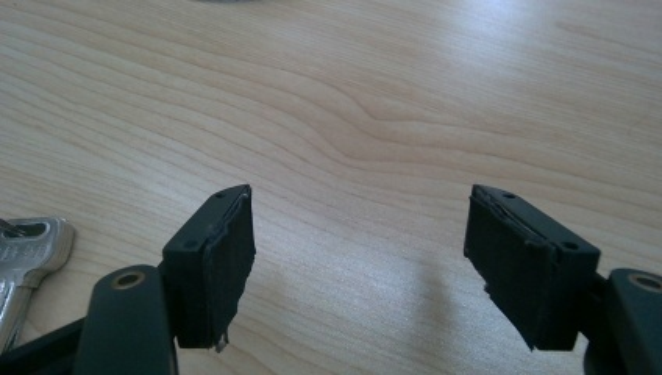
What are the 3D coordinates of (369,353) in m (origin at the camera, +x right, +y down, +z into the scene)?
(0.012, 0.054, 0.109)

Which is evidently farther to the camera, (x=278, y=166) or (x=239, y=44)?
(x=239, y=44)

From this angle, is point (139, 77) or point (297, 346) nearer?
point (297, 346)

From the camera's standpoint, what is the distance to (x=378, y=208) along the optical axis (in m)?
0.13

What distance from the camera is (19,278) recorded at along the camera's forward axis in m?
0.11

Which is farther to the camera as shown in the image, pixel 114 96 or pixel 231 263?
pixel 114 96

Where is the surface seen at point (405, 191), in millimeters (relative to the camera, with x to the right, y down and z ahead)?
(30, 2, 138)

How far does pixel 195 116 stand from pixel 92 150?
0.153 ft

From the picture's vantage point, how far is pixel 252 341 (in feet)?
0.36

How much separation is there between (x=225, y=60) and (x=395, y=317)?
0.15 m

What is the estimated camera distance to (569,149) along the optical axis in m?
0.15

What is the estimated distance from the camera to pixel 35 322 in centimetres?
11.4

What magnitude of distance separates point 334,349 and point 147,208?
9.0 cm

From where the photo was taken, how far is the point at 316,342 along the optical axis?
0.11 metres

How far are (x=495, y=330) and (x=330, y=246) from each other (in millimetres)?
62

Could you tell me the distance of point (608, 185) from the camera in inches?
5.43

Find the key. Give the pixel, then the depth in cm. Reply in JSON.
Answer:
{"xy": [27, 258], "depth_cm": 11.7}

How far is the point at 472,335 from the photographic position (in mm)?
111
